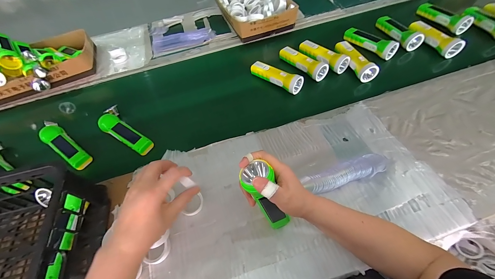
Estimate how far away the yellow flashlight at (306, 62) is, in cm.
63.5
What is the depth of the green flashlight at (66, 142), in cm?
54.4
